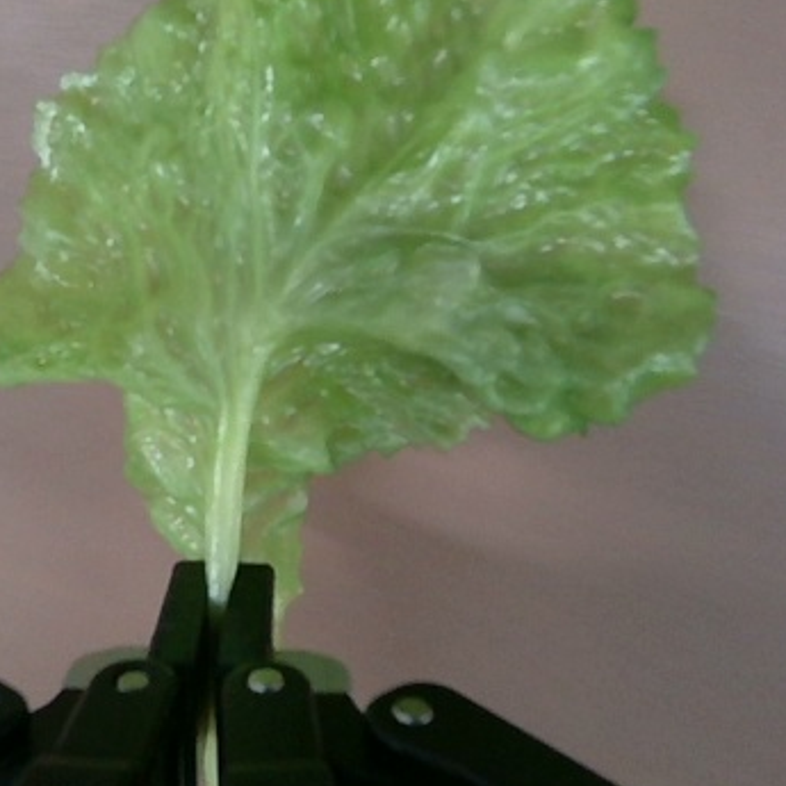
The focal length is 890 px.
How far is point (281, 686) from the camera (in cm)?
11.7
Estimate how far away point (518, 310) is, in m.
0.144
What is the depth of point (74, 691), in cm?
12.3
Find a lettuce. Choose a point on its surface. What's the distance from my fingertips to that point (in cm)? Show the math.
Where the fingertips would meet: pixel (220, 649), depth ≈ 16.4 cm
Lettuce: pixel (338, 226), depth ≈ 14.4 cm
Ahead = object depth - fingertip depth = 14.4 - 16.4 = -2.0 cm
Right of the fingertips ≈ 2.0 cm
Down from the fingertips ≈ -7.7 cm
Total distance = √(ahead² + right² + down²) = √((-2.0)² + 2.0² + (-7.7)²) = 8.2 cm
